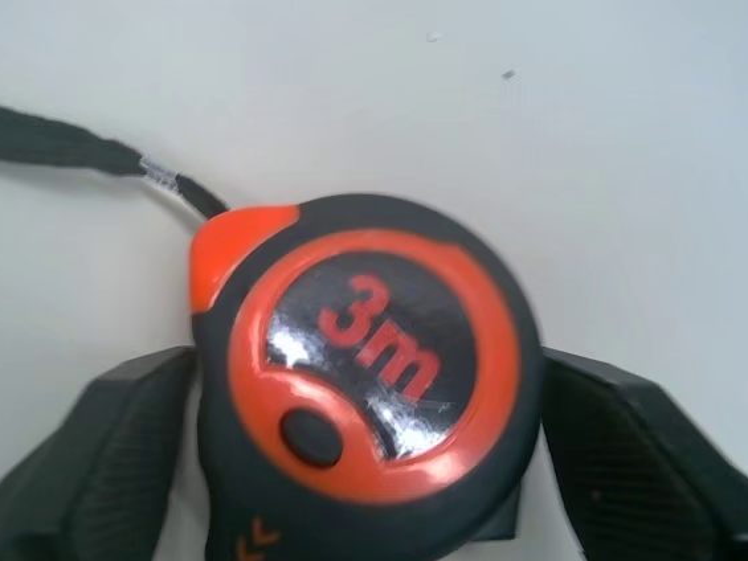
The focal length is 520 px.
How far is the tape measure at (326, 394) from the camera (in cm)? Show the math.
Physical span ~ 5.6 cm
Endpoints: (201, 402), (541, 382)
Span in pixels = sqrt((541 - 201)**2 + (402 - 382)**2) = 341 px
Distance = focal length * physical span / span in pixels = 520 * 5.6 / 341 = 8.5 cm
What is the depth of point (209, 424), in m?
0.081
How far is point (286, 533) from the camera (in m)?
0.077
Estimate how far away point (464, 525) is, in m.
0.078
